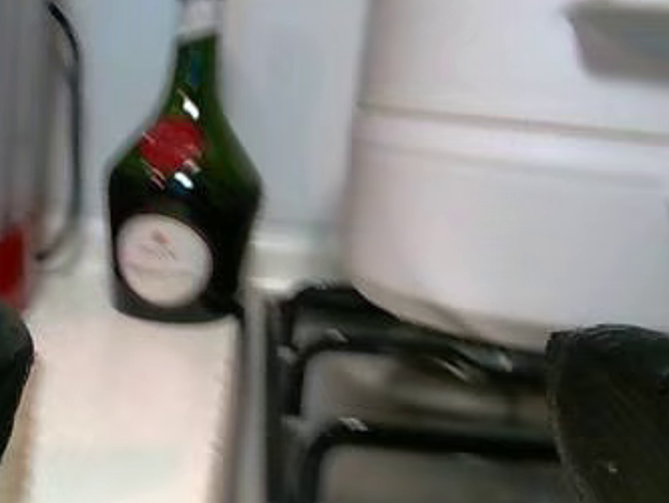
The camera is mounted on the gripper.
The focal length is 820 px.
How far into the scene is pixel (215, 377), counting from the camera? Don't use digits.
forty centimetres
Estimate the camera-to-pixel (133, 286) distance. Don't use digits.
forty-seven centimetres
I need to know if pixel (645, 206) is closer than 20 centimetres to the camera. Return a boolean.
false
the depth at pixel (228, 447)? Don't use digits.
thirty-two centimetres
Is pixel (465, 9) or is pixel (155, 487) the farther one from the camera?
pixel (465, 9)
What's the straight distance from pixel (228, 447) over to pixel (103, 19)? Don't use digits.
thirty-five centimetres
